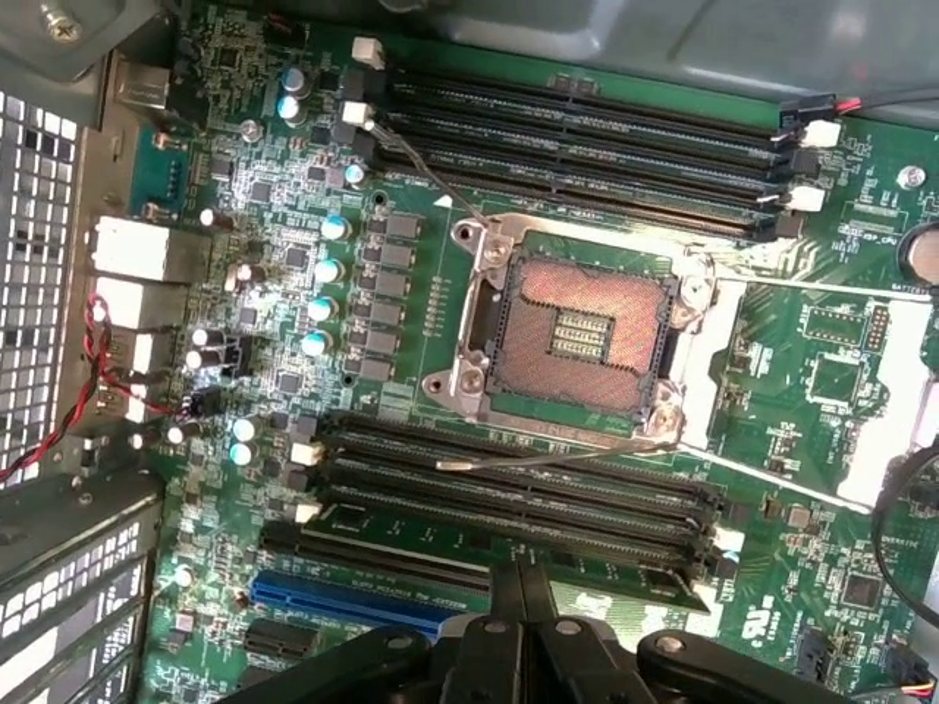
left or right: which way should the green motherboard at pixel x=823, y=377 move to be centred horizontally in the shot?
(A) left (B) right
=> (A) left
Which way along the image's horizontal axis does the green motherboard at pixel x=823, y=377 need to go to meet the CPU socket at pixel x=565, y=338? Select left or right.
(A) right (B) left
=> (B) left
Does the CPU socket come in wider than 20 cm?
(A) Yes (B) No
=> (B) No
